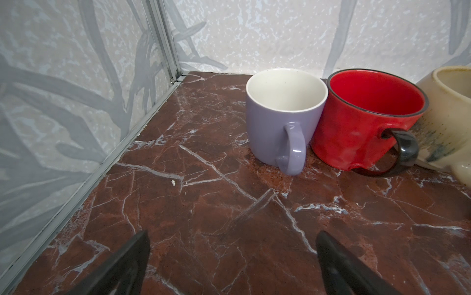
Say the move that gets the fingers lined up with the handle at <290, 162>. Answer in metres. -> 0.052 m right, 0.009 m up
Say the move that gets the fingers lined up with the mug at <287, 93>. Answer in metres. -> 0.070 m right, 0.049 m up
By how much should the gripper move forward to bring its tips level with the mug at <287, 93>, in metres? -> 0.157 m
